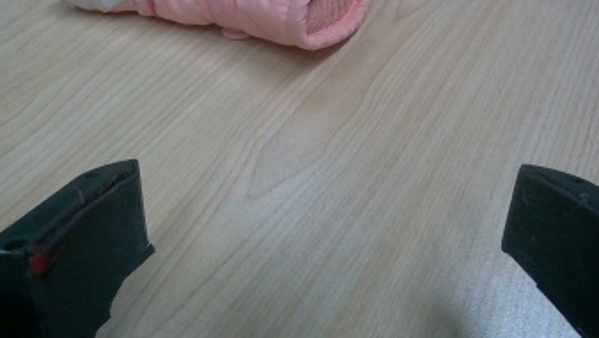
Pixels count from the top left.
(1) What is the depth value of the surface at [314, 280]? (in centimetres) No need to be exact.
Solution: 12cm.
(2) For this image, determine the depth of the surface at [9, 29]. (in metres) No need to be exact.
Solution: 0.23m.
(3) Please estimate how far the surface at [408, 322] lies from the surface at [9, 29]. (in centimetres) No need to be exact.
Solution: 27cm.
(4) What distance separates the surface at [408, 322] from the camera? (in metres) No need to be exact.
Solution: 0.11m.
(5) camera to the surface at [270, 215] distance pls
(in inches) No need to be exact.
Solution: 5in.
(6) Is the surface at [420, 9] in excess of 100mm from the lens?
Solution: Yes.
